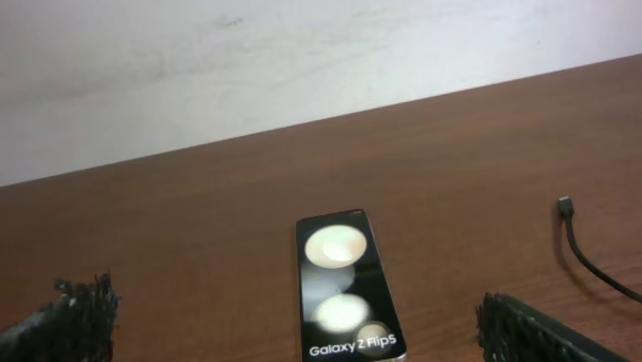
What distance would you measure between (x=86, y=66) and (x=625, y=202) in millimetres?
657

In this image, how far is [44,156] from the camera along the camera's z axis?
601 millimetres

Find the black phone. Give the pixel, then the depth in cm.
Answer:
(347, 289), 32.0 cm

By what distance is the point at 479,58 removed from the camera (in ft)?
2.001

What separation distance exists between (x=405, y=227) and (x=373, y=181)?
3.59 inches

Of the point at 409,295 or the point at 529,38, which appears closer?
the point at 409,295

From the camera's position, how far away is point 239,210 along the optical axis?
448 millimetres

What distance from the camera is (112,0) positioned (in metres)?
0.505

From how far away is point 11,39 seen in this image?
510 millimetres

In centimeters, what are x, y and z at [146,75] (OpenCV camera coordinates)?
(-25.5, -15.3, 56.0)

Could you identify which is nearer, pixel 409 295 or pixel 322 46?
pixel 409 295

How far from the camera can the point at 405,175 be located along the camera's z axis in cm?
45.3

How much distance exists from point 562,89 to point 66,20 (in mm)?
700

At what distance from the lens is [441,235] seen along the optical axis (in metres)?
0.362

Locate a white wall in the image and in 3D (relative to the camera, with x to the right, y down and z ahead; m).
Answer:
(221, 38), at (-0.141, -0.202, 0.547)

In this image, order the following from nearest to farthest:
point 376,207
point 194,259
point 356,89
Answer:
point 194,259, point 376,207, point 356,89

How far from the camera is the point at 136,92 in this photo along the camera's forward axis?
1.871ft

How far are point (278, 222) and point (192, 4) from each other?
0.329 metres

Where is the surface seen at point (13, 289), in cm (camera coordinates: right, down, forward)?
(-31.7, 11.2, 39.3)
